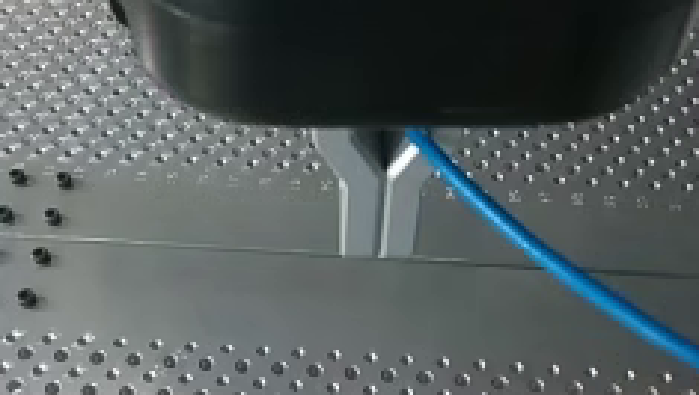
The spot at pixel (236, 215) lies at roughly 56 centimetres from the camera.
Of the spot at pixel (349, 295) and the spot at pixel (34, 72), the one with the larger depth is the spot at pixel (34, 72).
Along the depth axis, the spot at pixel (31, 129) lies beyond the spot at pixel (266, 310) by 8 centimetres.
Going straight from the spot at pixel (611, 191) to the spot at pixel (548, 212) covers 5 centimetres.
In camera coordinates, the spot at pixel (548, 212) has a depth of 57 centimetres.
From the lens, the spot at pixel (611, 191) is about 59 centimetres away.
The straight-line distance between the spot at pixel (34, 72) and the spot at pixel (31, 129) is 6 centimetres.
